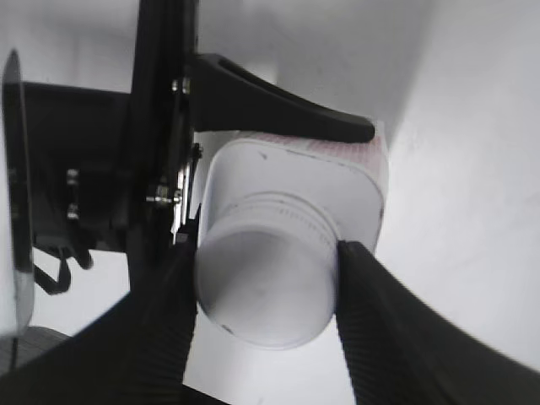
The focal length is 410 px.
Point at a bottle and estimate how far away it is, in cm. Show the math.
Pixel: (354, 180)
Opposite edges: (283, 348), (296, 138)
Size in the image = sqrt((296 - 283)^2 + (348 - 138)^2) = 210 px
Real size ≈ 6.8 cm
Depth = focal length * real size / size in the image = 410 * 6.8 / 210 = 13.3 cm
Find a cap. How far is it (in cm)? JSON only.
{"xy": [266, 288], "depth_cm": 10.9}
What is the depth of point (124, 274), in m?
0.30
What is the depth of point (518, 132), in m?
0.19
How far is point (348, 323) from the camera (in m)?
0.11
